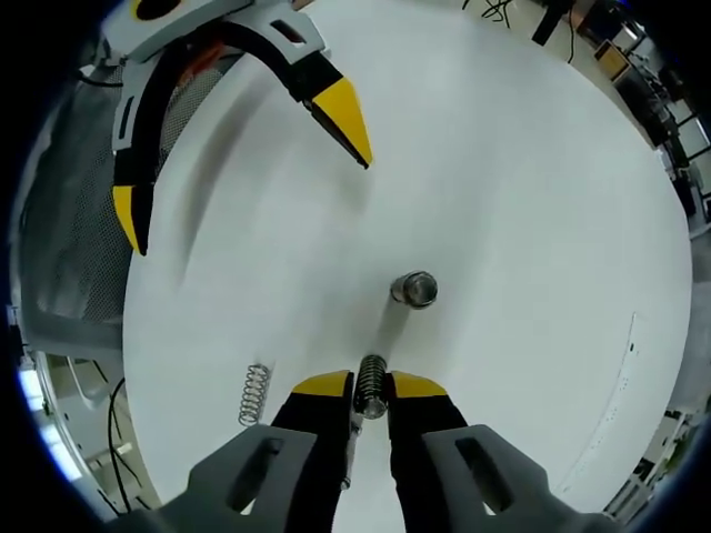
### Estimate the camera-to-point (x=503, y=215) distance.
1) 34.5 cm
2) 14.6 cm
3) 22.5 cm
2

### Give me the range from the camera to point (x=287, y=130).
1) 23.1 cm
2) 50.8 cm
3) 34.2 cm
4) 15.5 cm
4

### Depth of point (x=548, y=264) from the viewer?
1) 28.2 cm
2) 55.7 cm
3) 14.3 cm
3

